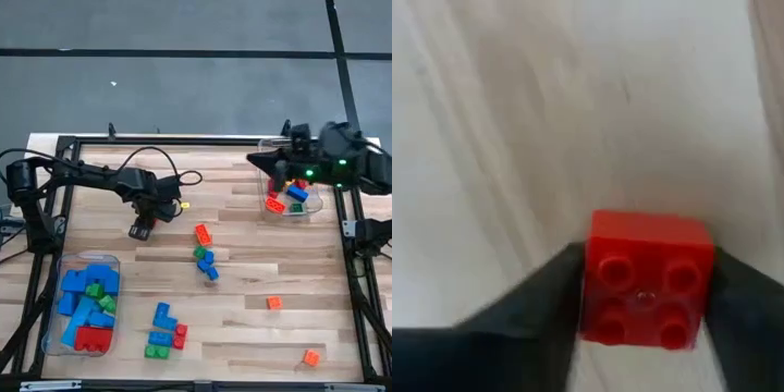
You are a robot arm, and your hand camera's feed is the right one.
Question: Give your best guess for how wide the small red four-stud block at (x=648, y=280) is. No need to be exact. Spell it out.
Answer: Three centimetres.

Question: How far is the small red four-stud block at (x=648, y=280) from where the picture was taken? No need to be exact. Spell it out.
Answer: Nine centimetres.

